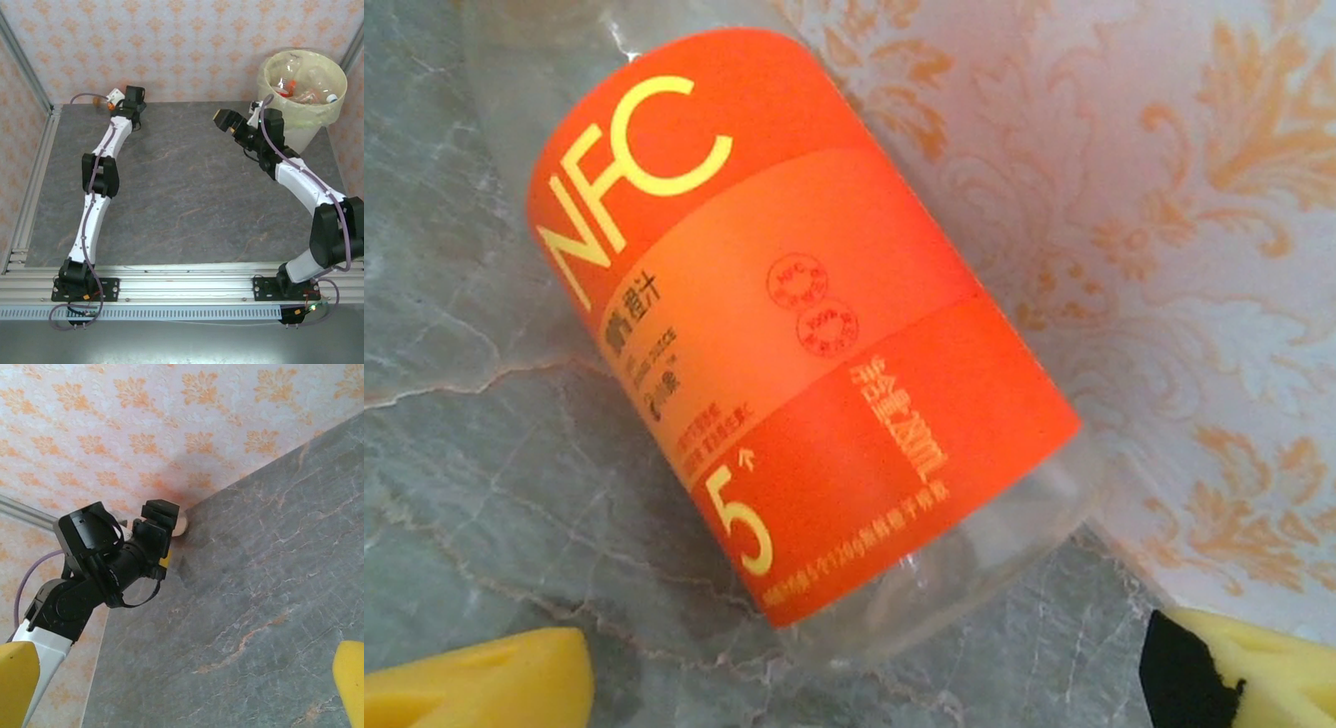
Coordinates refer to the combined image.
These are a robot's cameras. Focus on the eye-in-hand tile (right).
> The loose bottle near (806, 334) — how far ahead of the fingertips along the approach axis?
approx. 0.6 cm
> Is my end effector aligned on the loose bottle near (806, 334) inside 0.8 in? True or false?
false
